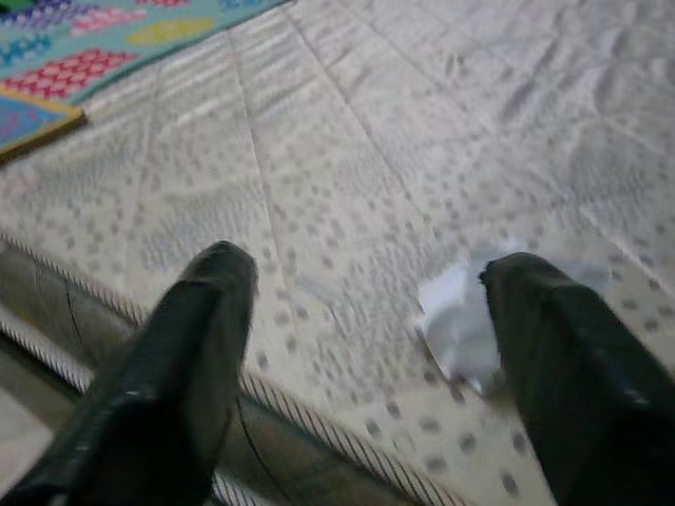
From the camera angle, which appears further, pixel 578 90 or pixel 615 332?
pixel 578 90

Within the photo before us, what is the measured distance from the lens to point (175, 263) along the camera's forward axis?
0.917 feet

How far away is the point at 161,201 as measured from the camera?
13.07 inches

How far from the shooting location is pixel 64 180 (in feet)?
1.215

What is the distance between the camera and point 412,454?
0.594 feet

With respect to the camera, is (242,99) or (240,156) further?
(242,99)

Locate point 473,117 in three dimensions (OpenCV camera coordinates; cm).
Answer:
(12.2, -12.1, 38.8)

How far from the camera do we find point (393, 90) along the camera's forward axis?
0.443 meters

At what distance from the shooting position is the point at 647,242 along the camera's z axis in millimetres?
259

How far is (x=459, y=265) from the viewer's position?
0.256 m

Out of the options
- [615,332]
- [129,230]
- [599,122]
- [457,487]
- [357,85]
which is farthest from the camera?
[357,85]

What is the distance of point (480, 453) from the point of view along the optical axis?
0.179 metres

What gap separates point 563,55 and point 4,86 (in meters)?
0.678

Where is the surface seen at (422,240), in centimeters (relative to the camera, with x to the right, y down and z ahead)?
(5.4, -0.6, 27.5)

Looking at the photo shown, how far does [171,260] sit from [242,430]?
0.125 m

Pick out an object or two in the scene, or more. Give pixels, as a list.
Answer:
- paper (463, 317)

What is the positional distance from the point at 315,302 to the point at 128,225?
0.166 m

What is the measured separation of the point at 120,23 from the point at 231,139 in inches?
20.44
